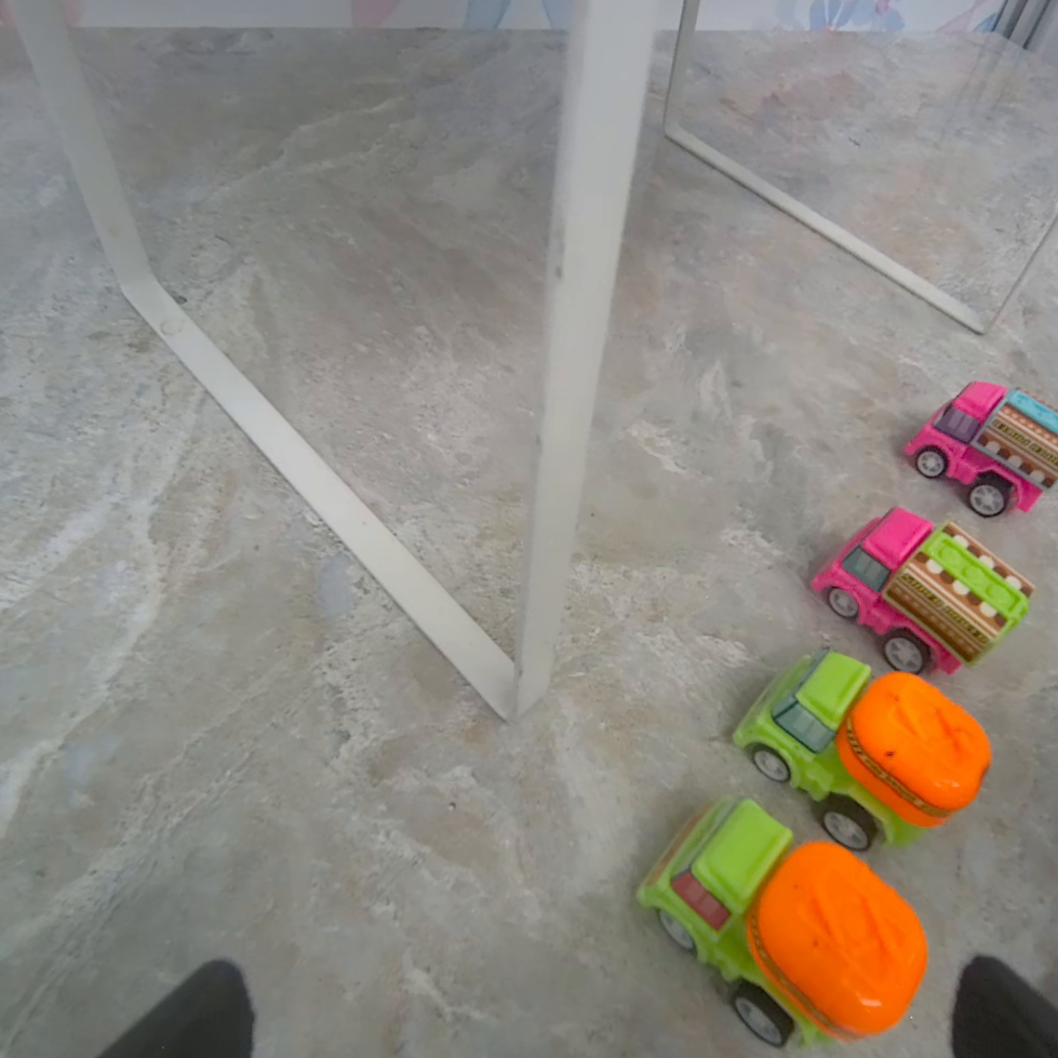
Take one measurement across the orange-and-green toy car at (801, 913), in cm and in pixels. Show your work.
Real span ≈ 3.7 cm
Opposite edges: (731, 984), (857, 858)
Span in the image = √((857 - 731)² + (984 - 858)²) = 178 px
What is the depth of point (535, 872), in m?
0.164
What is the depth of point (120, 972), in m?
0.140
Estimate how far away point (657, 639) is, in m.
0.206
